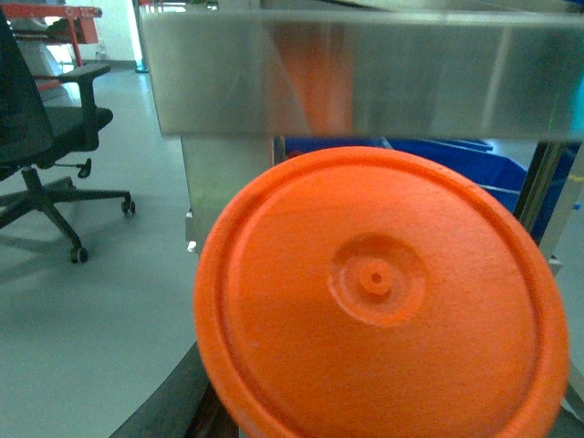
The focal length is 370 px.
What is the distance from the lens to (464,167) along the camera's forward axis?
1.18 meters

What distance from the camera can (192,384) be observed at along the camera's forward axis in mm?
69

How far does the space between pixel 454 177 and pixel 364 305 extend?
0.096 ft

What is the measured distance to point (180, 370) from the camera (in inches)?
2.91

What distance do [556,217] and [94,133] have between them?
55.62 inches

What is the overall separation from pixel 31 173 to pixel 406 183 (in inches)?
64.88

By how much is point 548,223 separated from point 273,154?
81.7 centimetres

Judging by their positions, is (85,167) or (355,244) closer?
(355,244)

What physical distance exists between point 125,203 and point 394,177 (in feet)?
5.51

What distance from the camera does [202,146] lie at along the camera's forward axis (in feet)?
0.61

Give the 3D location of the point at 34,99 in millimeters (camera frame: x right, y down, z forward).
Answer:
(-793, -383, 1094)

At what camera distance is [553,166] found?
0.77 metres

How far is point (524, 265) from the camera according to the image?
64 millimetres

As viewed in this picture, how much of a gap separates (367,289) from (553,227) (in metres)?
0.90

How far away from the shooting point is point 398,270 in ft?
0.23

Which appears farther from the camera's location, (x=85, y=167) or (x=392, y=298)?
(x=85, y=167)

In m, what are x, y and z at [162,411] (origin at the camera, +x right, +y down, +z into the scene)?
(-0.023, 0.032, 0.063)

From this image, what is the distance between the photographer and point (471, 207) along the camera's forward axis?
0.07 meters

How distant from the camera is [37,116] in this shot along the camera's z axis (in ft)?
3.64

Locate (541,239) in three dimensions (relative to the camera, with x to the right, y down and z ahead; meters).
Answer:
(0.524, 0.026, 0.791)
